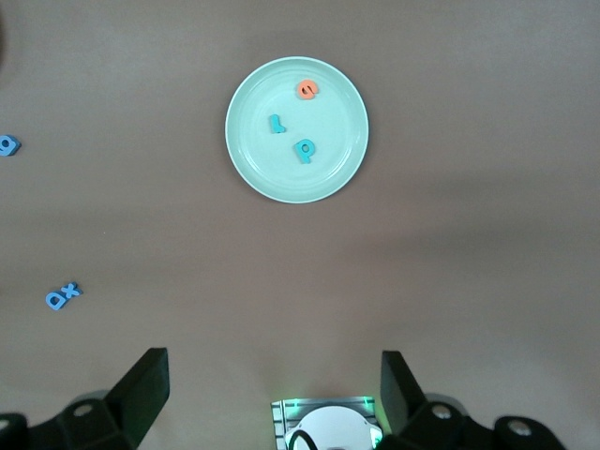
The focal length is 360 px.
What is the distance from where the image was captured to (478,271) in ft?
1.95

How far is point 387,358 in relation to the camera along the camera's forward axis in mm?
139

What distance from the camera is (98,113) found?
520mm

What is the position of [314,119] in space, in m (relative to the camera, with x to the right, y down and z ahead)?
(0.017, -0.152, 0.516)

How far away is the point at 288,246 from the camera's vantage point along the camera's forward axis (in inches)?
23.01

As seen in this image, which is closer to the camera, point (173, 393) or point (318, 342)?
point (318, 342)

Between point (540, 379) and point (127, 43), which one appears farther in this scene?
point (540, 379)

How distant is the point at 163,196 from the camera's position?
0.56 meters

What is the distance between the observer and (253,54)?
1.620 feet

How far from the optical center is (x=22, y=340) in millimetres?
650

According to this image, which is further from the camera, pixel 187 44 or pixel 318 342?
pixel 318 342

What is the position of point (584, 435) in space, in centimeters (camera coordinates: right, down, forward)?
(55.2, 40.9, 70.7)

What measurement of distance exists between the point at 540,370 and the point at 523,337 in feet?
0.28

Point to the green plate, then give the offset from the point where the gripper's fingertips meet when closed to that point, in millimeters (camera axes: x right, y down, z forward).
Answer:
(330,178), offset (52, -131, 374)

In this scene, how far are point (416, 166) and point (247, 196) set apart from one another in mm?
259

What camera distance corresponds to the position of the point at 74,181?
0.55 metres

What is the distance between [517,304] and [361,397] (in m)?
0.33

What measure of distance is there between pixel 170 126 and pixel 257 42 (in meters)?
0.17
